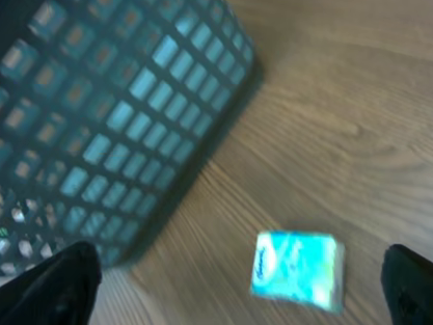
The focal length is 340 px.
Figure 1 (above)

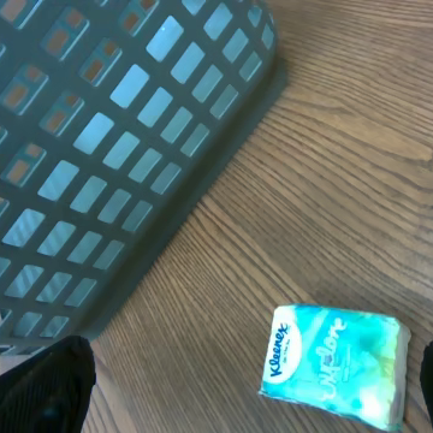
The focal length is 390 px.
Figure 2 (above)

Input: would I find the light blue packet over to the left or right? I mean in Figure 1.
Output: Right.
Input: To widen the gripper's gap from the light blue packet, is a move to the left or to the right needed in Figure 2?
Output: Left.
